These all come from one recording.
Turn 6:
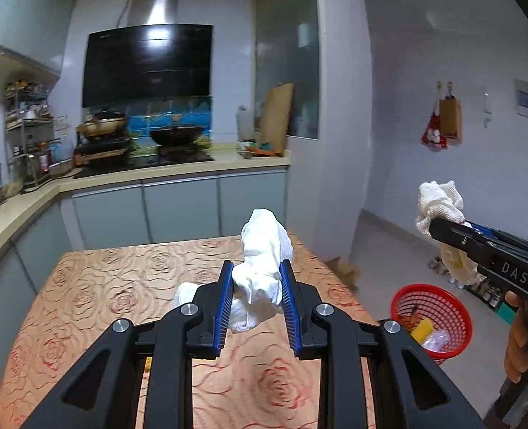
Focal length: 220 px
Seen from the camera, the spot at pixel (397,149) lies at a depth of 75.4 inches.
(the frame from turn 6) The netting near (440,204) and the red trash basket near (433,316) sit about 17.1 inches from each other.
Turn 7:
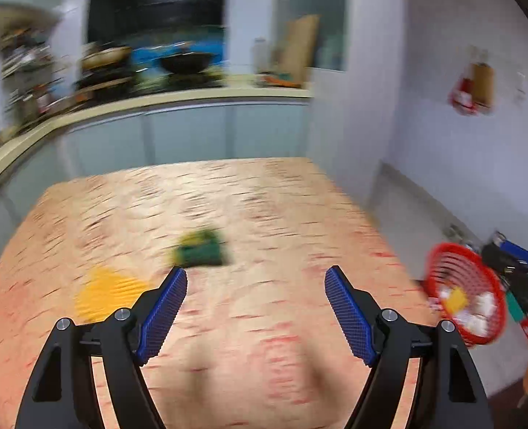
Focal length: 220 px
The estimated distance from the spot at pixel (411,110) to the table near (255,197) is 86.5 inches.
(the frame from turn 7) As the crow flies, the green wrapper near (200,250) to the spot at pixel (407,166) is 92.4 inches.
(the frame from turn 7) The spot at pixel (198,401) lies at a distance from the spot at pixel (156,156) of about 37.6 inches.
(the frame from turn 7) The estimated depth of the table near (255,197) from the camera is 14.6 inches.
